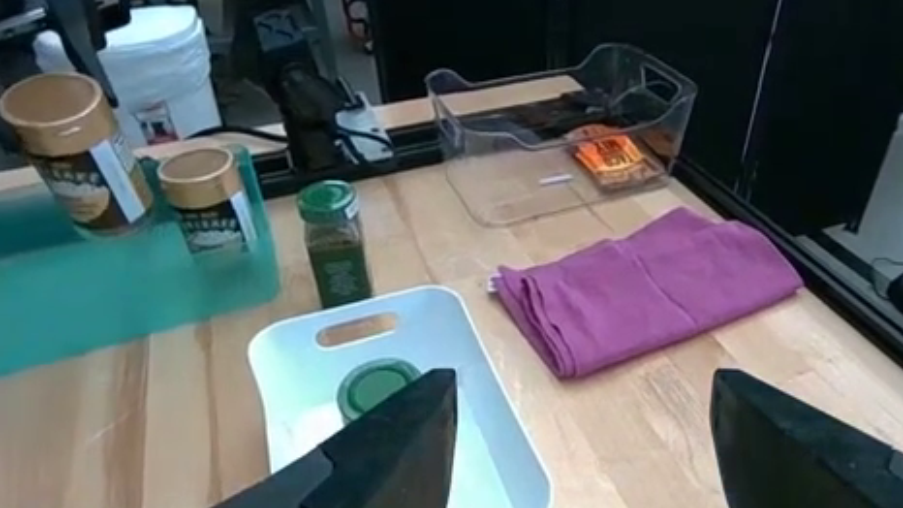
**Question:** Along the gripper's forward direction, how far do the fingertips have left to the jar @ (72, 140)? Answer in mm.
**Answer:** About 306 millimeters along the axis.

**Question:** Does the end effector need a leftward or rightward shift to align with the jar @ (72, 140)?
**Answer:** Going by the photo, left.

